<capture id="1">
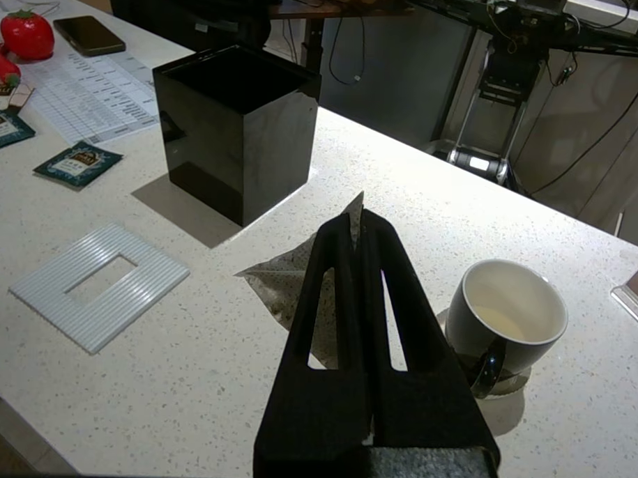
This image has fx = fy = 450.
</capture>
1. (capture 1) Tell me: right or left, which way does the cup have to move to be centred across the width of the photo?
left
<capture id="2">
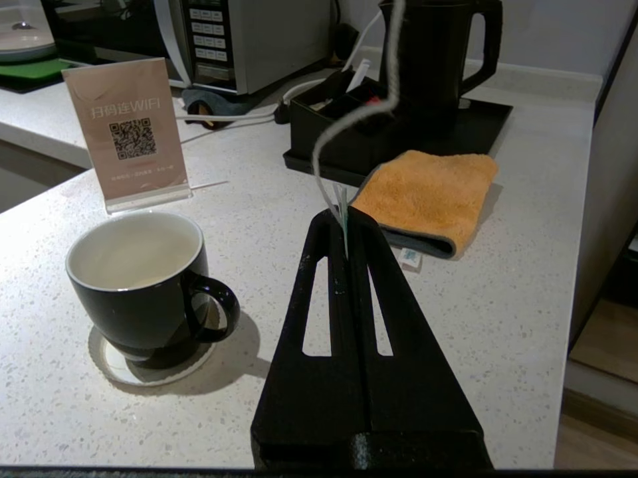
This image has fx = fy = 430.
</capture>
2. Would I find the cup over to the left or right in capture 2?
left
